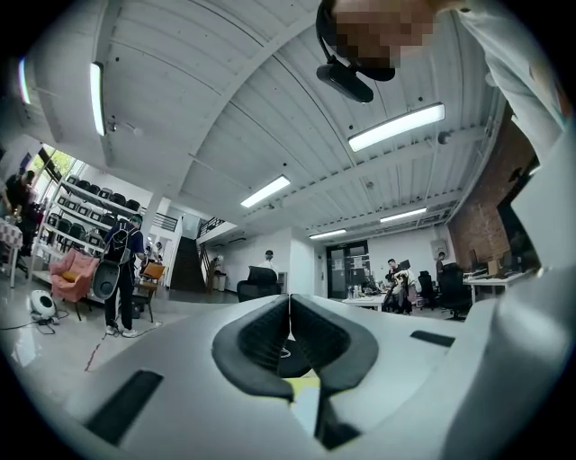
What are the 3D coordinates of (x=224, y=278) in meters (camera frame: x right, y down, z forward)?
(-2.795, 2.240, 5.491)

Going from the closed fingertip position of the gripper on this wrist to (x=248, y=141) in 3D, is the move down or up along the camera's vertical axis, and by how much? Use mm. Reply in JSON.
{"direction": "up", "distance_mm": 1328}

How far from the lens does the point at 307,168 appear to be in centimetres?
221.4

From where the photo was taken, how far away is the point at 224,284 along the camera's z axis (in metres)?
5.451

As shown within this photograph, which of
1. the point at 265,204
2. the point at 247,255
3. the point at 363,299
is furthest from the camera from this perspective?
the point at 247,255

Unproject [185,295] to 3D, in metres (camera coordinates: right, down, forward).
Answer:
(-2.947, 1.935, 3.151)

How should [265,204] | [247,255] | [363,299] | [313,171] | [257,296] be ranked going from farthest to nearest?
[247,255], [265,204], [313,171], [363,299], [257,296]

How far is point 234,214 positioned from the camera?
3.804 metres

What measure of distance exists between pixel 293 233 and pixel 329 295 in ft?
9.577

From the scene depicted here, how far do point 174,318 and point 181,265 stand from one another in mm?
3390

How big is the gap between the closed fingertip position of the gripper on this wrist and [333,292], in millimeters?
5612

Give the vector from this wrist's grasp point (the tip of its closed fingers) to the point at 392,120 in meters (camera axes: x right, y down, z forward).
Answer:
(1.064, -1.158, 0.840)

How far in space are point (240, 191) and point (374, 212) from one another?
3.552 m

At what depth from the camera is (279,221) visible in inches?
165.56

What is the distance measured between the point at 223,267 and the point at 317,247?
427.1 centimetres

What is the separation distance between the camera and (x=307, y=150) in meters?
1.871

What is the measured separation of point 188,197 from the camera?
9.573ft

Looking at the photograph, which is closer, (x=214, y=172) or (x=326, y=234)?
(x=214, y=172)

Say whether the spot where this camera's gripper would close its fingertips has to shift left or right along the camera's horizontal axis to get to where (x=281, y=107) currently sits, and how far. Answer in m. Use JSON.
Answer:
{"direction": "left", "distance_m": 0.084}

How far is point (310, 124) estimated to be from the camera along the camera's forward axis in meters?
1.477

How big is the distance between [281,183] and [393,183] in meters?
2.310

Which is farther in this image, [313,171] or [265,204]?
[265,204]

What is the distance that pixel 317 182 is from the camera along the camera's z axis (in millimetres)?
2503

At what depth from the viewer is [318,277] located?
16.121ft

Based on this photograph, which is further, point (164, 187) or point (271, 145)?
point (164, 187)

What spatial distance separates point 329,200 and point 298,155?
148.4cm

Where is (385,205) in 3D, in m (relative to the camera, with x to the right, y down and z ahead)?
(2.542, -0.608, 3.052)
